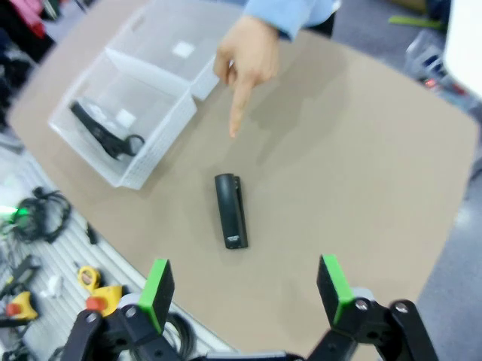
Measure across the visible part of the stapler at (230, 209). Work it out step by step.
True size ≈ 11.3 cm
Endpoints: (226, 174), (235, 248)
Apparent size = √((235 − 226)² + (248 − 174)²) = 75 px
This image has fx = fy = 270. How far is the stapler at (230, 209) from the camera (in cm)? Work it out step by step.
Distance from the camera = focal length × true size / apparent size = 270 × 11.3 / 75 = 40.7 cm
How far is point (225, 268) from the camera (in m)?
0.427
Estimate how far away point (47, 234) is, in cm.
66.4
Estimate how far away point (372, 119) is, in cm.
44.4
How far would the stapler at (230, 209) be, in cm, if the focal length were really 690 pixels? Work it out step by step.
Distance from the camera = focal length × true size / apparent size = 690 × 11.3 / 75 = 104.0 cm
